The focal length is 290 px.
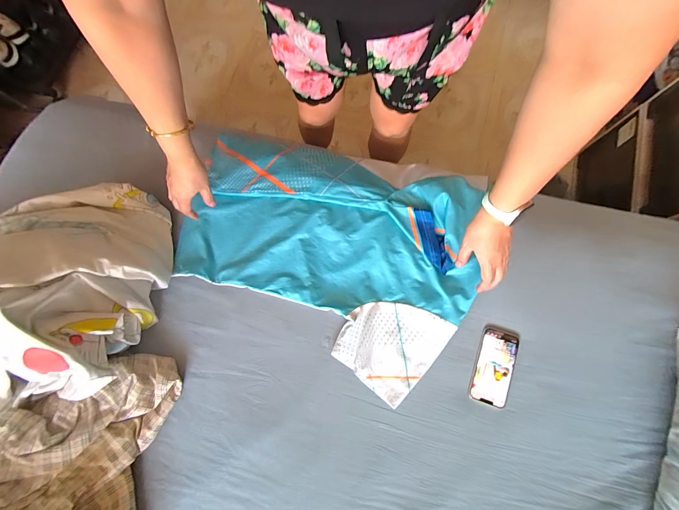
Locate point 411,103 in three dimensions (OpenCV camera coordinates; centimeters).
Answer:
(16.0, -33.8, 63.5)

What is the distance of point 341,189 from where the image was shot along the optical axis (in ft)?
2.15

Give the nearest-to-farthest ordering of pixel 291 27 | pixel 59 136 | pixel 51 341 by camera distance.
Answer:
pixel 51 341 → pixel 291 27 → pixel 59 136

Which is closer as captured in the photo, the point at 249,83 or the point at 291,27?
the point at 291,27

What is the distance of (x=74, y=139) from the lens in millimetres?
785

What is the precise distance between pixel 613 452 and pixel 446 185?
1.982 feet

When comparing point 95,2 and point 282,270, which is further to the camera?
point 282,270

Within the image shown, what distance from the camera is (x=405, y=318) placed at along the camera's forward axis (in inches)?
23.97

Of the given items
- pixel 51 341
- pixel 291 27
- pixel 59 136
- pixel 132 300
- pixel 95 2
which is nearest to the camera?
pixel 95 2

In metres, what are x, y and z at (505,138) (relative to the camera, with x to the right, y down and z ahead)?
(0.697, -0.487, 1.199)

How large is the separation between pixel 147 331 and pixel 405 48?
72.5 cm

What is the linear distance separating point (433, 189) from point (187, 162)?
49.0cm

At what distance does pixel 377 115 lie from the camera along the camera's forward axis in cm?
71.4

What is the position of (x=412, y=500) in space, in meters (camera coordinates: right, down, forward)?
(0.138, 0.465, 0.540)

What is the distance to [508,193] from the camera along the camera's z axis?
39.8 cm

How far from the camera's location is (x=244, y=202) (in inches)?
27.01

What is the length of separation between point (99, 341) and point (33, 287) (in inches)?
5.18

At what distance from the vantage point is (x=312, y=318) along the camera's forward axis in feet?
2.08

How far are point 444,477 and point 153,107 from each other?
80.0 centimetres

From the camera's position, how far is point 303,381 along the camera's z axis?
588mm

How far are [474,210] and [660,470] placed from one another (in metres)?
0.57

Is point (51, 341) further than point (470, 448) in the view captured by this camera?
No

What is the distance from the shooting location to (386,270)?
62.9 cm
